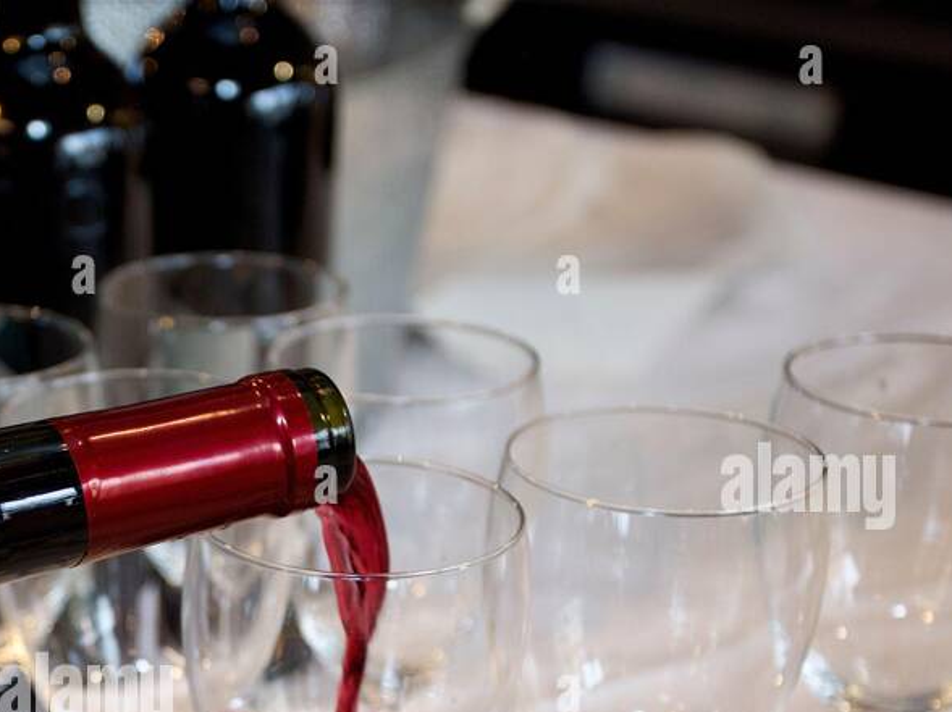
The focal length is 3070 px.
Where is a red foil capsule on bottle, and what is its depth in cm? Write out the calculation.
Pixel: (191, 460)
Opposite edges: (80, 488), (314, 433)
Size in the image = sqrt((314 - 80)^2 + (488 - 433)^2) = 240 px
True size: about 4.9 cm
Depth = focal length * true size / size in the image = 3070 * 4.9 / 240 = 62.7 cm
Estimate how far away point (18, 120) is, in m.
0.847
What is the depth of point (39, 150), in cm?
85.0
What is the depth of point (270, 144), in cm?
92.1
